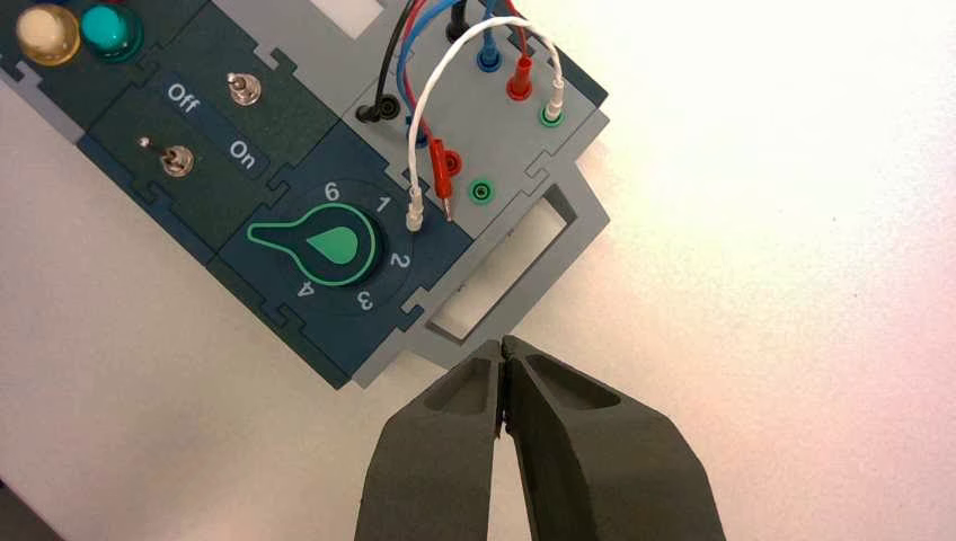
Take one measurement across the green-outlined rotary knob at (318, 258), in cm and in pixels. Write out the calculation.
True span ≈ 3.7 cm
Endpoints: (306, 213), (326, 285)
Span in the image = sqrt((326 - 306)^2 + (285 - 213)^2) = 75 px
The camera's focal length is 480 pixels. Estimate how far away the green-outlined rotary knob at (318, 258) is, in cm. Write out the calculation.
Depth = focal length * true span / span in the image = 480 * 3.7 / 75 = 23.7 cm
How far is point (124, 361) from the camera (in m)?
0.35
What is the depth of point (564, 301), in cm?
34.3
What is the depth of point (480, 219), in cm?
26.0
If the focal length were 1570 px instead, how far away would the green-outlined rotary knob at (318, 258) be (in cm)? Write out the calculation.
Depth = focal length * true span / span in the image = 1570 * 3.7 / 75 = 77.5 cm
